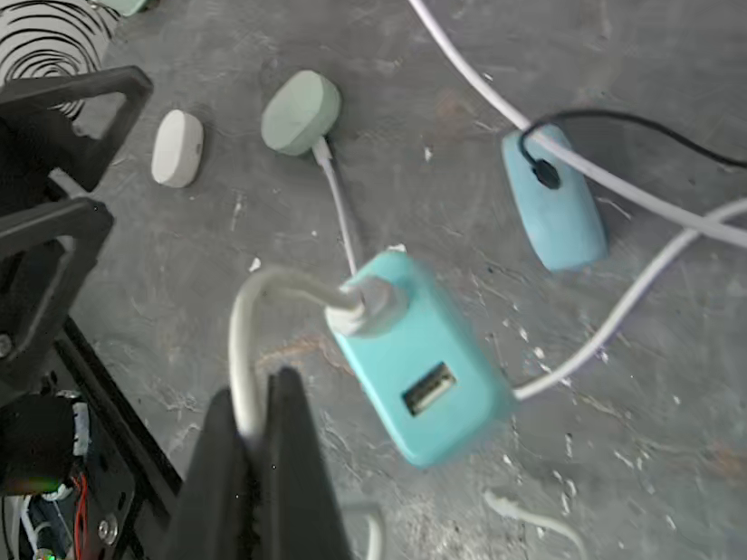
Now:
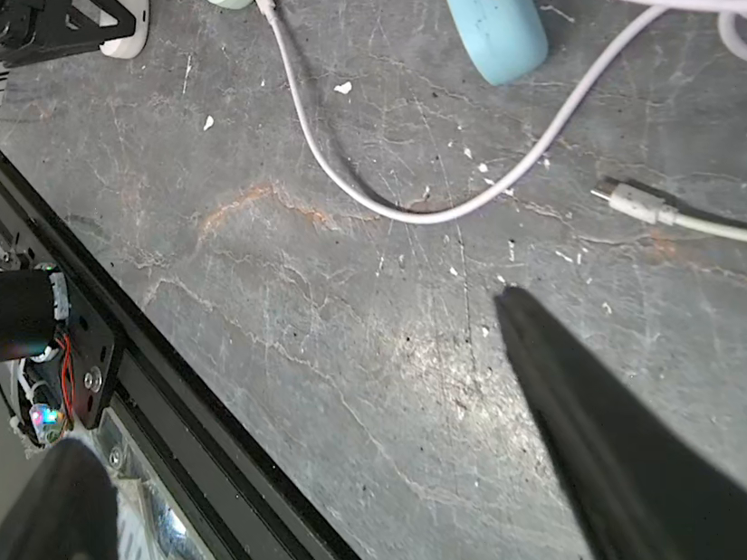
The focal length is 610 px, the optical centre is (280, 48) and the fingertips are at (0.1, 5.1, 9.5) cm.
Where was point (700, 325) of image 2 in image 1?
out of view
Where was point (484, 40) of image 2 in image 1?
[545, 228]
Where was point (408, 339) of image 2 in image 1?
[457, 529]
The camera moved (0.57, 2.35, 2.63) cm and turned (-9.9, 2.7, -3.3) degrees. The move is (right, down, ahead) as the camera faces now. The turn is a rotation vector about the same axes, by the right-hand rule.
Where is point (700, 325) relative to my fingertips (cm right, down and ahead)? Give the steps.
Match in image 1: out of view, so can't triangulate
Depth: about 21.4 cm
Right of the camera: about 14.8 cm
Down from the camera: about 9.1 cm
Offset = (right, down, depth) - fingertips = (14.8, 9.1, 21.4) - (0.1, 5.1, 9.5) = (14.7, 4.0, 11.9) cm
If I closed now, would that point be between the fingertips? no
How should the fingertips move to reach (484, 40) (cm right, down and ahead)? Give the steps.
Match in image 1: (545, 228)
Lens distortion: small, but non-square pixels can throw off triangulation
Depth: about 26.4 cm
Right of the camera = (x - centre x) * depth / focal length = (484 - 280) * 26.4 / 610 = 8.8 cm
Down from the camera = (y - centre y) * depth / focal length = (40 - 48) * 26.4 / 610 = -0.3 cm
Offset = (right, down, depth) - fingertips = (8.8, -0.3, 26.4) - (0.1, 5.1, 9.5) = (8.7, -5.4, 16.9) cm
If I closed now, would that point be between the fingertips? no
